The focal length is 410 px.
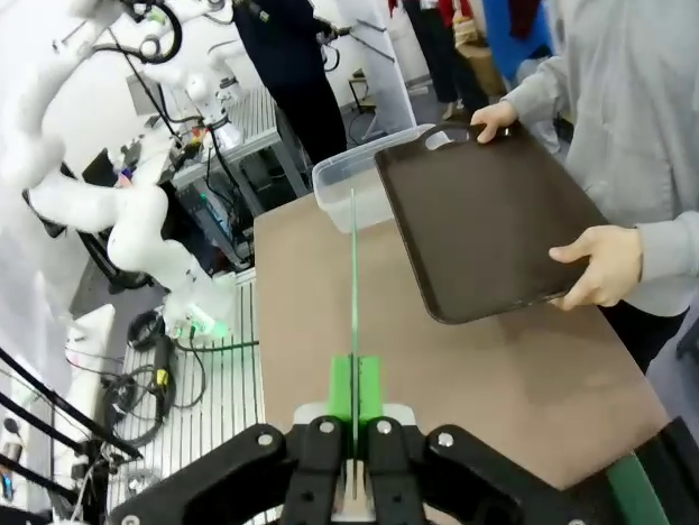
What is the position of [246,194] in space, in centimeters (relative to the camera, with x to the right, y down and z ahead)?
(-53.4, -35.3, 201.6)

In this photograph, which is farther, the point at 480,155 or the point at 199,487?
the point at 480,155

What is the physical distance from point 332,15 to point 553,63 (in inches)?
104.06

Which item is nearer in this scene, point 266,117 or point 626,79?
point 626,79

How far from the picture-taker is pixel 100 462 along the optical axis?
0.818m

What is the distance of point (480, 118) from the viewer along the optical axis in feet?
2.218

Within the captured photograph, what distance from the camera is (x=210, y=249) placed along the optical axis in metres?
2.544

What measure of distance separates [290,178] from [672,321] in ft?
5.931

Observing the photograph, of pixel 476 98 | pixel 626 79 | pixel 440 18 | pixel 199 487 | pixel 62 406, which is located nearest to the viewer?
pixel 199 487

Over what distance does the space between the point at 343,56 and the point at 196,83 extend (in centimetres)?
175.5

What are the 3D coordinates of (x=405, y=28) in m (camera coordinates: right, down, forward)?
(0.461, -1.926, 2.898)

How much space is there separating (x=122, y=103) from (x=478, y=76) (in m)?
2.759

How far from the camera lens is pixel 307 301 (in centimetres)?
81.0

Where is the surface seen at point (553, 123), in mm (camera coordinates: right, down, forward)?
(1292, -883, 2215)

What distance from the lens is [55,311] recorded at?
1014 millimetres

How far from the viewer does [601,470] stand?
15.63 inches

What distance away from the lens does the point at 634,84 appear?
386mm

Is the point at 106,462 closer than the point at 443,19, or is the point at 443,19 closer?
the point at 106,462

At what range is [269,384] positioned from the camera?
0.698m

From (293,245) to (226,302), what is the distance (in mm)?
276

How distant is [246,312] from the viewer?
1055 mm

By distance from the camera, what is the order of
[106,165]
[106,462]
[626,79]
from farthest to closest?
[106,165] > [106,462] > [626,79]

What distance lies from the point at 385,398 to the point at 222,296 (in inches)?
24.30
